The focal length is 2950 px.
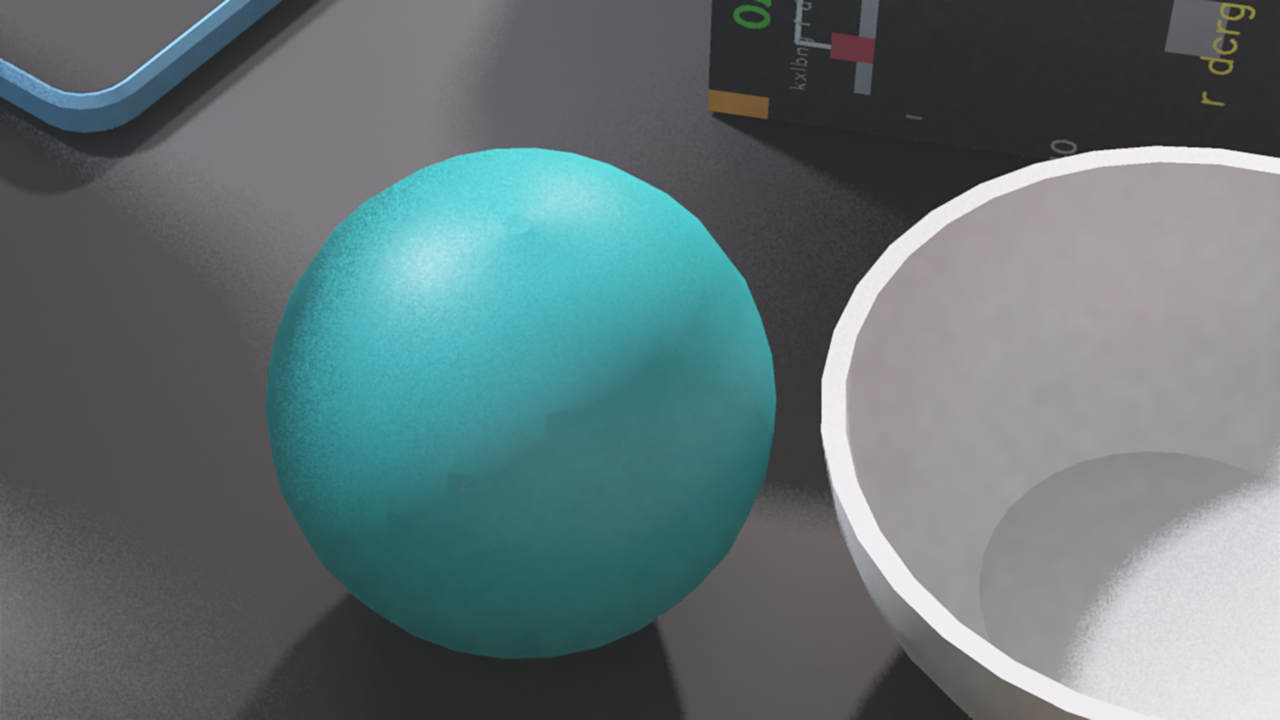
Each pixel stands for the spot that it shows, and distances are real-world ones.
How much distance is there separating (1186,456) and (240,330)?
140 mm

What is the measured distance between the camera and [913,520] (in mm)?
400

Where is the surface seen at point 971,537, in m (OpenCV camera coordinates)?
(0.046, 0.025, 0.408)

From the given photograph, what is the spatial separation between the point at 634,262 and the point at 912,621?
56 mm

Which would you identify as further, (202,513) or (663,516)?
(202,513)

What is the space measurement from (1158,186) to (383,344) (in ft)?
0.385

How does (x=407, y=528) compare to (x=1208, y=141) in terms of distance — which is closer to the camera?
(x=407, y=528)

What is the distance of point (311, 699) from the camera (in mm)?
397

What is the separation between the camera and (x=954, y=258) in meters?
0.404

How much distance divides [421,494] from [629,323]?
0.033 metres

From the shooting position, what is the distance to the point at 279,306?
0.445 m

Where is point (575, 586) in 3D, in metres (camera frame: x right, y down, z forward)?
(-0.008, 0.028, 0.365)

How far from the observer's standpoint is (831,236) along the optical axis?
1.496 ft

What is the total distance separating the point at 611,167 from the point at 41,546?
0.100m

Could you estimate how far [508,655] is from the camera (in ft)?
1.249

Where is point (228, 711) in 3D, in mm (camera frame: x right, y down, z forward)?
(-55, 47, 395)

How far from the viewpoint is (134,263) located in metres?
0.451

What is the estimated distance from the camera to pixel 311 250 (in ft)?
1.486

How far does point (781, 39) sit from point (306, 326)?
119 millimetres

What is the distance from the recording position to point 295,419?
0.370 metres

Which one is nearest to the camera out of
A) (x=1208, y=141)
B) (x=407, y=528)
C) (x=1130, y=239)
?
(x=407, y=528)

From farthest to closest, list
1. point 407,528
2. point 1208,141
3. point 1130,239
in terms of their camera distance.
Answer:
point 1208,141
point 1130,239
point 407,528

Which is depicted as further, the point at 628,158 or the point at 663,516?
the point at 628,158
